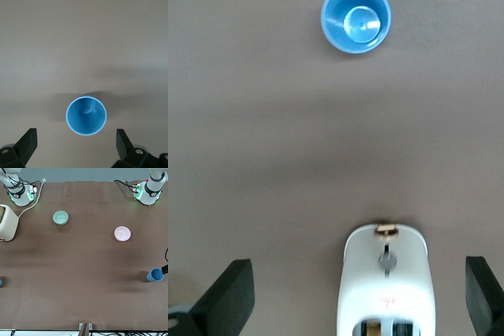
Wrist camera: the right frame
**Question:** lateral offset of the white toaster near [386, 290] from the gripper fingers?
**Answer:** Right: 0.7 inches.

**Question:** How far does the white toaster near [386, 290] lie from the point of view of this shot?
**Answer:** Approx. 17.9 inches.

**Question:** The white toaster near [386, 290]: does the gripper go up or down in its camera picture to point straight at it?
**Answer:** Down.

